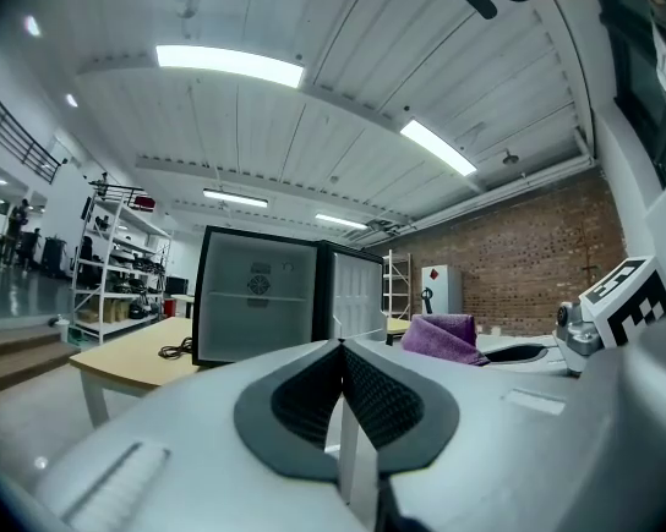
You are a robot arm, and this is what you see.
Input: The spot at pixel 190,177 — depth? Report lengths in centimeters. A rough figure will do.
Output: 248 cm
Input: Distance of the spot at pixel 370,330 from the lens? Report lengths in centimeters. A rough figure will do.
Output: 80 cm
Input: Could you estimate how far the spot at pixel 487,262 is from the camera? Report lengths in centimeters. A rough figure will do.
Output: 252 cm
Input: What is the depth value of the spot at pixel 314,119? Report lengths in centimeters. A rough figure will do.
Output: 167 cm
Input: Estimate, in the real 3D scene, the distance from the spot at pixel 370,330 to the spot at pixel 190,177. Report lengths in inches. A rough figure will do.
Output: 139 in
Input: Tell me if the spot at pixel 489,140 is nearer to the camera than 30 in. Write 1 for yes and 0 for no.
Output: 0
